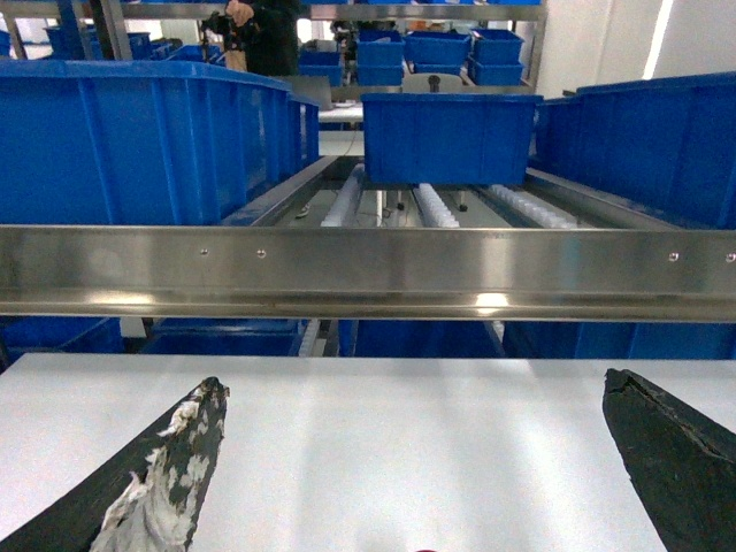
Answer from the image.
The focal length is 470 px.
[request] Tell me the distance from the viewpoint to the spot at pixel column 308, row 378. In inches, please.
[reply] 20.3 inches
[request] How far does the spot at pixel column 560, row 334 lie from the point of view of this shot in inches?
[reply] 34.6 inches
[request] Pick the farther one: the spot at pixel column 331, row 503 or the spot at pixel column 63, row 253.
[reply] the spot at pixel column 63, row 253
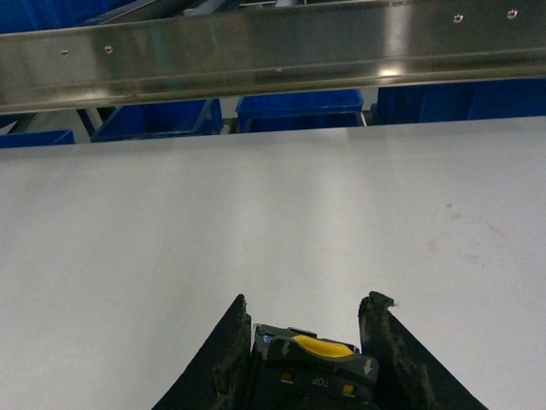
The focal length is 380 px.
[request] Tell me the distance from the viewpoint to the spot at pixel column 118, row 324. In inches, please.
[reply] 14.2 inches
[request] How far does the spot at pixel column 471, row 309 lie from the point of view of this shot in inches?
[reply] 13.3 inches
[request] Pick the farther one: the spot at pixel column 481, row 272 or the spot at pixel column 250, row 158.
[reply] the spot at pixel column 250, row 158
